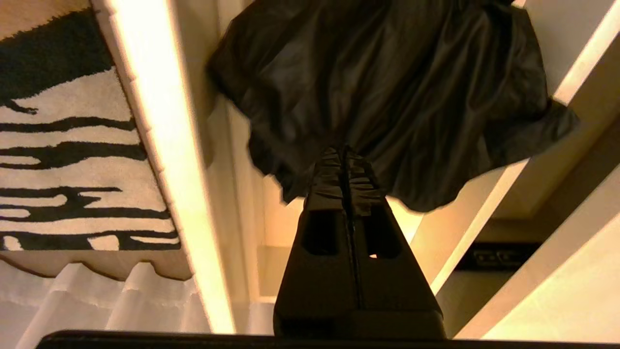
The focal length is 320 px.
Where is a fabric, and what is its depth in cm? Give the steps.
Position in the image: (405, 79)
Edge pixels: (236, 105), (563, 105)
Size in pixels = 563 - 236 = 327 px
Physical size ≈ 18.2 cm
Distance from the camera = focal length × physical size / size in pixels = 320 × 18.2 / 327 = 17.8 cm
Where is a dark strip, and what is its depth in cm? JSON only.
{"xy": [52, 54], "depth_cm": 49.2}
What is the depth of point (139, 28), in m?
0.120
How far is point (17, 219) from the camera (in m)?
0.718
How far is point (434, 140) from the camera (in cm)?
18.6
